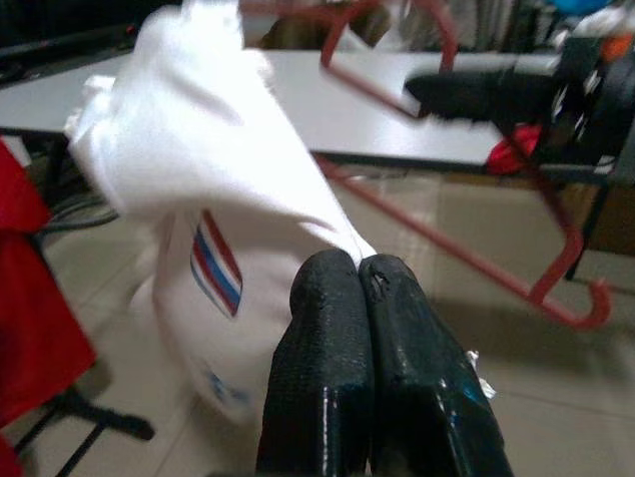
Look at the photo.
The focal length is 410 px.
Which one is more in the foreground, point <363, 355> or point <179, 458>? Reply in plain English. For point <363, 355> versus point <179, 458>, closer to the camera is point <363, 355>.
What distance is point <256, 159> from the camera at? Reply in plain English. Seen from the camera, point <256, 159> lies at a depth of 11.8 centimetres.
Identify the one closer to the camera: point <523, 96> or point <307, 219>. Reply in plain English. Comparing point <523, 96> with point <307, 219>, the nearer to the camera is point <307, 219>.
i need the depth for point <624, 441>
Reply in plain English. Looking through the camera, point <624, 441> is about 84.1 centimetres away.
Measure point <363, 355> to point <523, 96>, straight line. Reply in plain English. The distance separating point <363, 355> and point <523, 96> is roughly 18.4 centimetres.
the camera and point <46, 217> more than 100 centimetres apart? no
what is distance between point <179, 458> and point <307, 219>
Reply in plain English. A string stretched from point <179, 458> to point <307, 219> would measure 93.2 centimetres.
